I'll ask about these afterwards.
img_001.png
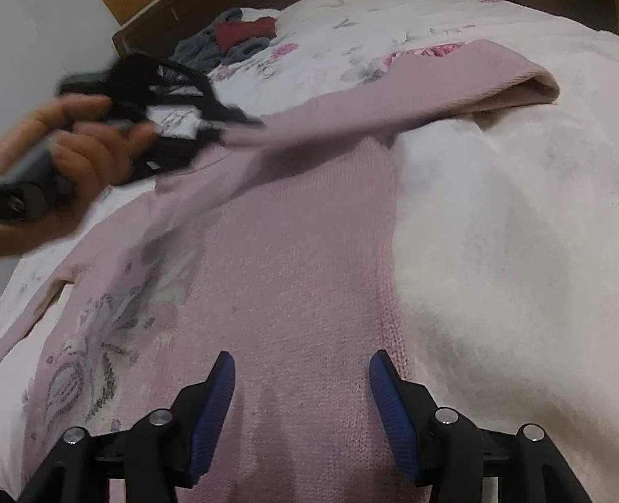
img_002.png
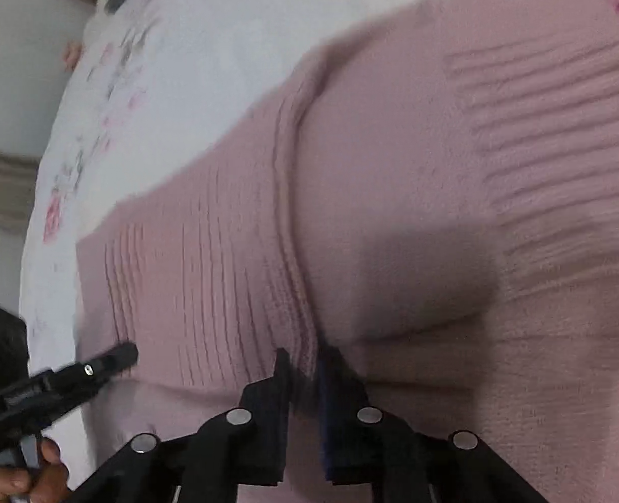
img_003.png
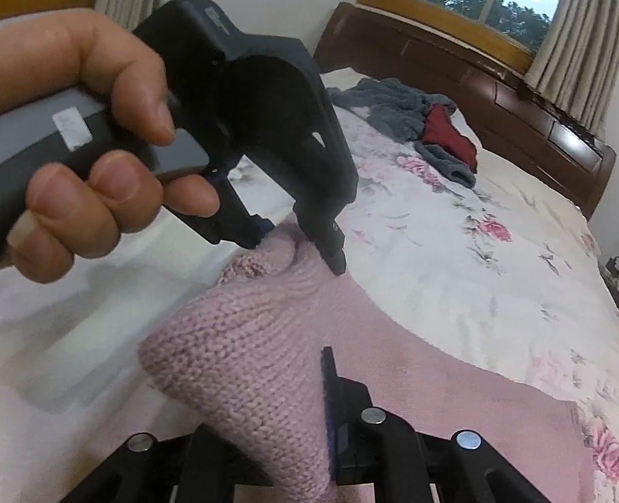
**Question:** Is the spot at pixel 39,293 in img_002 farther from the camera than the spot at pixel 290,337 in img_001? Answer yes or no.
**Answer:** Yes

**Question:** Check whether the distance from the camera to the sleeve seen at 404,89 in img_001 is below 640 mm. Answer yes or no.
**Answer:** Yes

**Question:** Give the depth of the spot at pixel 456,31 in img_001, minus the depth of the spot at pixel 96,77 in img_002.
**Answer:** -135 mm

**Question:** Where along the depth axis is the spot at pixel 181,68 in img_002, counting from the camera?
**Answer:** 253 mm

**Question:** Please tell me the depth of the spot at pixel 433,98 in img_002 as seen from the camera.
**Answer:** 97 mm

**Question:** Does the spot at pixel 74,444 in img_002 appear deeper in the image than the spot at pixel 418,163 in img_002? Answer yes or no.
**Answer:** Yes

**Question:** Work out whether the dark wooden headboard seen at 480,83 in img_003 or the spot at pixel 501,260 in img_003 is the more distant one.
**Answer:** The dark wooden headboard seen at 480,83 in img_003

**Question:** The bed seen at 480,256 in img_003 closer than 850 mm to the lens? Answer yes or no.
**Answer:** Yes

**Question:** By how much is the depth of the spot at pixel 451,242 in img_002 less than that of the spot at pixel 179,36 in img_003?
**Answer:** 24 mm

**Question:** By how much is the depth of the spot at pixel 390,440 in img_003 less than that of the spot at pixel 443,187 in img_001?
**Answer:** 104 mm

